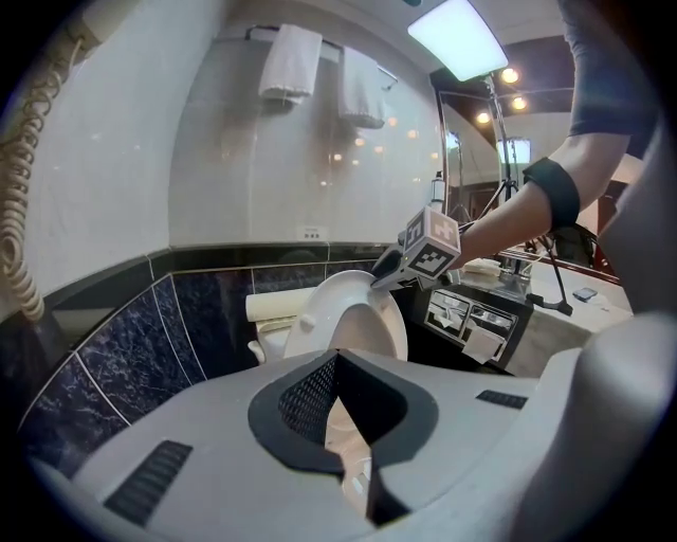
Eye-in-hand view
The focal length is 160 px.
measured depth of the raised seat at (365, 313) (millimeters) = 346
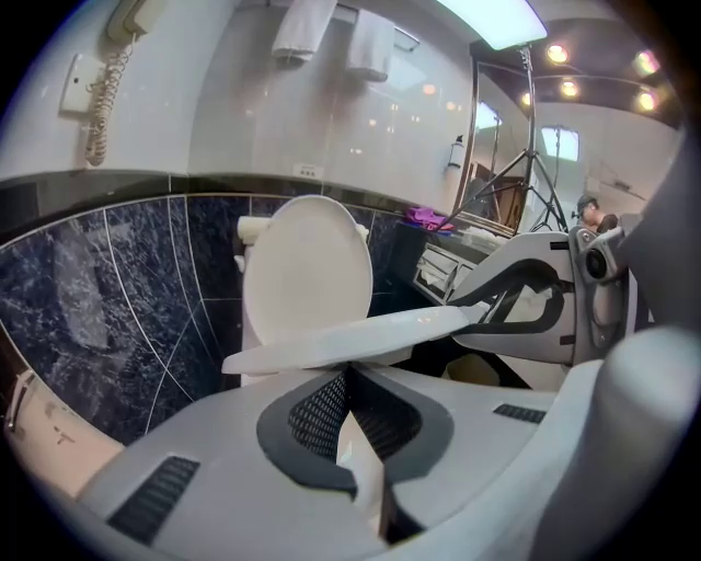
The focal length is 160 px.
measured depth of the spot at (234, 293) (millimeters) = 598
